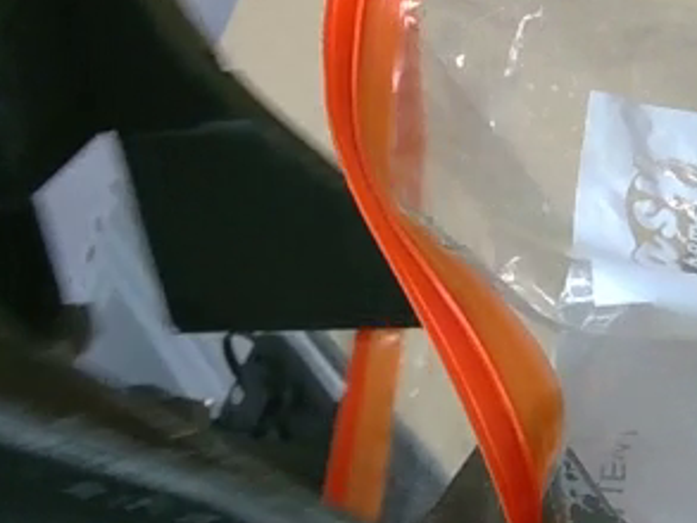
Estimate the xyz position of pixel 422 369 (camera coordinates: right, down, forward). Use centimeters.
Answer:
(3.7, 5.1, 50.1)

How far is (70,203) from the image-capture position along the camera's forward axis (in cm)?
72.7

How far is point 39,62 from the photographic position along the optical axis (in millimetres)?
215

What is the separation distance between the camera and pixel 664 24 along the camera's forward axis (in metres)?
0.398

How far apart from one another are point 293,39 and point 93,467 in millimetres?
480

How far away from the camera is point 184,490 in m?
0.149

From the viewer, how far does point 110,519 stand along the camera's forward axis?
154mm

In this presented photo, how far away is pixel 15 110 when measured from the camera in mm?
206

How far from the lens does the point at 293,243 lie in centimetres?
23.9

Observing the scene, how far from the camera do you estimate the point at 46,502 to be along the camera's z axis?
15.4 centimetres

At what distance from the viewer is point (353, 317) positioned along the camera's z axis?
0.803ft

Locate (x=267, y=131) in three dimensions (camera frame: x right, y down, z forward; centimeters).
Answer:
(-1.6, -2.8, 23.0)

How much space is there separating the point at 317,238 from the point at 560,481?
127 millimetres

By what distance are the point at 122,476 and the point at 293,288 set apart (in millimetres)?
100

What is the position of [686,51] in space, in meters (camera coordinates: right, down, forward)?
(0.132, -0.082, 0.386)
